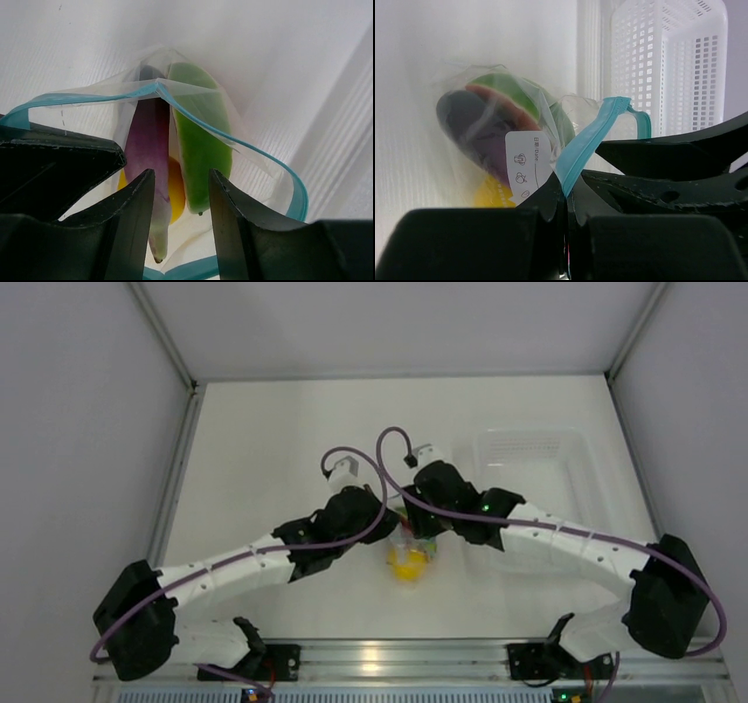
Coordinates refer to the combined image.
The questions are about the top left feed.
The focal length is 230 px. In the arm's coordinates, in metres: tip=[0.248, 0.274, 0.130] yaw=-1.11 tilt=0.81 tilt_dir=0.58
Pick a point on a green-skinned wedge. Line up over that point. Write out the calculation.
Green-skinned wedge: at (198, 146)
Spot straight below the gripper: (186, 164)
Error right in the picture ≈ 0.009 m
Error up in the picture ≈ 0.013 m
Picture right, in the arm's axes = (cos(yaw), sin(yaw)) = (cos(-1.11), sin(-1.11)) = (0.445, -0.896)
Picture up, in the arm's axes = (-sin(yaw), cos(yaw)) = (0.896, 0.445)
Move = error right * picture right + error up * picture up = 0.009 * (0.445, -0.896) + 0.013 * (0.896, 0.445) = (0.016, -0.002) m
Goal = tip + move = (0.248, 0.274) + (0.016, -0.002) = (0.264, 0.272) m
Length of the move = sqrt(0.016^2 + (-0.002)^2) = 0.016 m
Lined up to begin with (within 0.02 m)? 0.016 < 0.02, so yes
